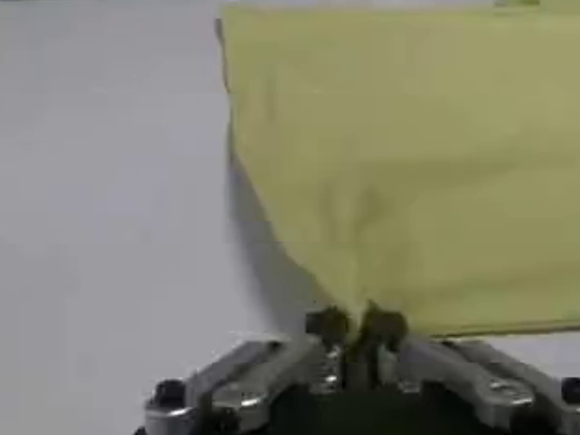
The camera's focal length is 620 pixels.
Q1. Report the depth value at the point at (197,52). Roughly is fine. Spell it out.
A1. forty-eight centimetres

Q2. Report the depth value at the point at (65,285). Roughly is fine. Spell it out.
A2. twenty-six centimetres

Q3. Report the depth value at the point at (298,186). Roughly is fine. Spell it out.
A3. thirty centimetres

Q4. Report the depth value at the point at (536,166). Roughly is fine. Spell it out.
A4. thirty-three centimetres

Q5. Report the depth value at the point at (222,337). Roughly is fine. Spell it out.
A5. twenty-four centimetres

